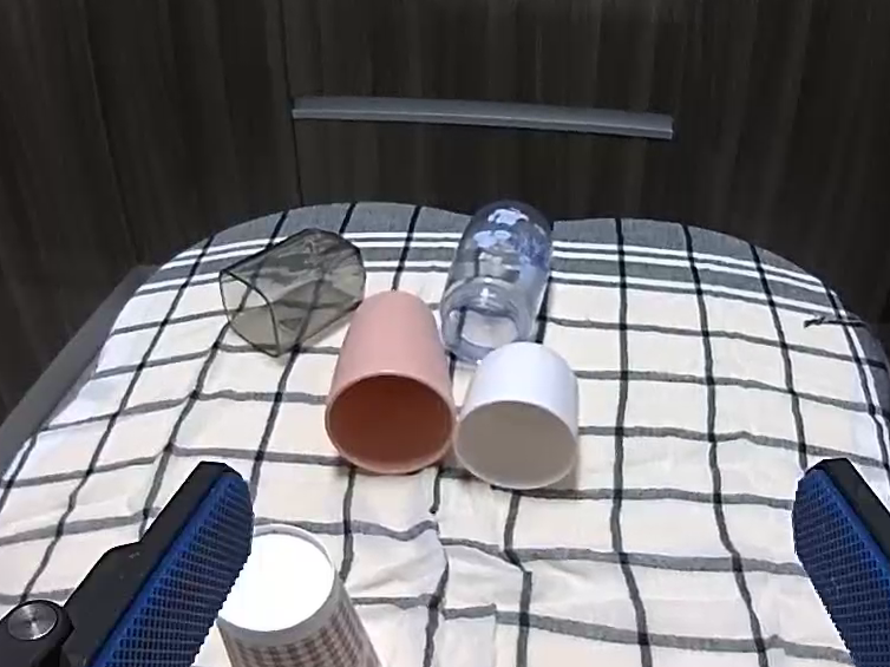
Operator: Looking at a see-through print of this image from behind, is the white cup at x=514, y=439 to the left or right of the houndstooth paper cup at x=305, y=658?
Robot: left
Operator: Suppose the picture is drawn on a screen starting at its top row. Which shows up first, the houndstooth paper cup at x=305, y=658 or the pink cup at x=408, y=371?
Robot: the pink cup
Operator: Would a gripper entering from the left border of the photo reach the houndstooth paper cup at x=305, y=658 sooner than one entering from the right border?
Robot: yes
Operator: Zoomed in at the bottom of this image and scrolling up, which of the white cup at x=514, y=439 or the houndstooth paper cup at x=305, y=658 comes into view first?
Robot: the houndstooth paper cup
